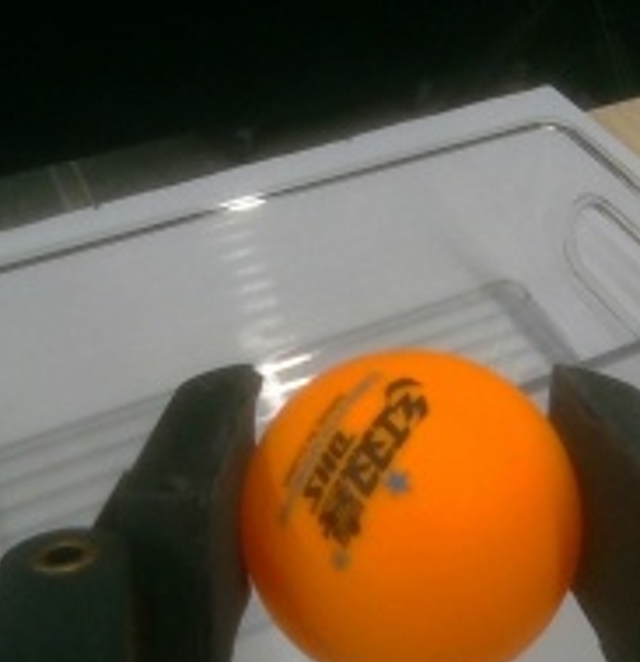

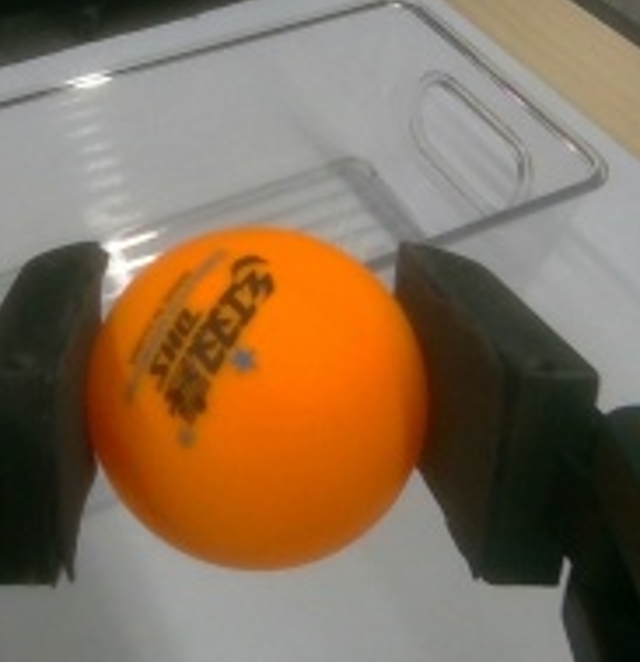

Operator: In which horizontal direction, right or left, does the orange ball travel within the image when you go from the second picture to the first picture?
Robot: right
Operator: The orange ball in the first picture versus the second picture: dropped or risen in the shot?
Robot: dropped
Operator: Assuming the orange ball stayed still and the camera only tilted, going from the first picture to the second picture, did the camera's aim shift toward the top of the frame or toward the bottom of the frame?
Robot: toward the bottom of the frame
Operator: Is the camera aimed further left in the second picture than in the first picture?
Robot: no
